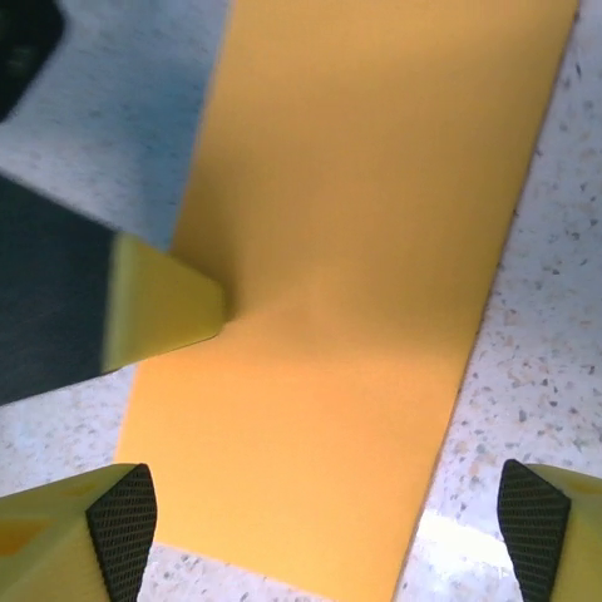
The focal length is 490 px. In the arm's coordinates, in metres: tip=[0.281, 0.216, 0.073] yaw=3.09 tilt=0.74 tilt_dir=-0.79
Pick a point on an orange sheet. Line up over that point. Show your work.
Orange sheet: pixel (370, 128)
Where the gripper would land: (449, 423)
Error right in the image ≈ -0.023 m
Error up in the image ≈ 0.092 m
Image right, in the arm's axes = (cos(yaw), sin(yaw)) = (cos(3.09), sin(3.09)) = (-0.999, 0.052)
Image up, in the arm's axes = (-sin(yaw), cos(yaw)) = (-0.052, -0.999)
Move = error right × image right + error up × image up = -0.023 × (-0.999, 0.052) + 0.092 × (-0.052, -0.999) = (0.018, -0.093) m
Target = tip + move = (0.281, 0.216) + (0.018, -0.093) = (0.299, 0.123) m
Distance to move = √(0.018² + (-0.093)²) = 0.095 m
Lined up to begin with (within 0.02 m)? 0.095 ≥ 0.02, so no
